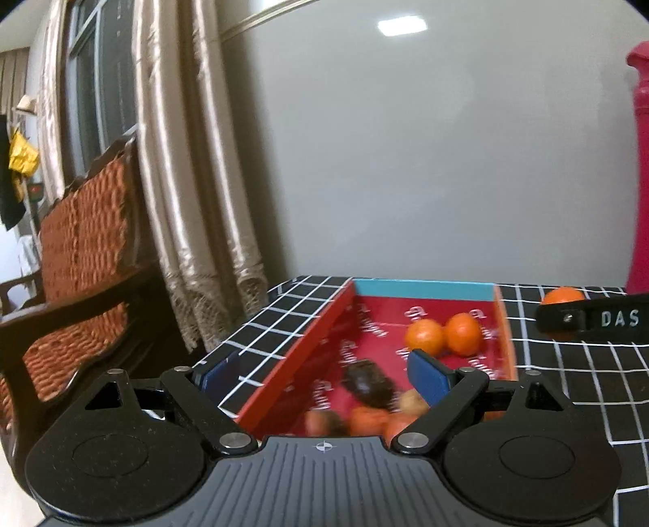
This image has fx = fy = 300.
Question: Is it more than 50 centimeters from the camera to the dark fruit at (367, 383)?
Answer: no

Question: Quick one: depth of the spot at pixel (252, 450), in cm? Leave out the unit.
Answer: 5.9

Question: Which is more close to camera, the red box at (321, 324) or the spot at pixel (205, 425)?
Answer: spot at pixel (205, 425)

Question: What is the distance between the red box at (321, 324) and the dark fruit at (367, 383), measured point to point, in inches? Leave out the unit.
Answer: 3.2

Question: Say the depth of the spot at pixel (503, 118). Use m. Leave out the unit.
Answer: 0.343

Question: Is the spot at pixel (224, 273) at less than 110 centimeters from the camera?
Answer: yes

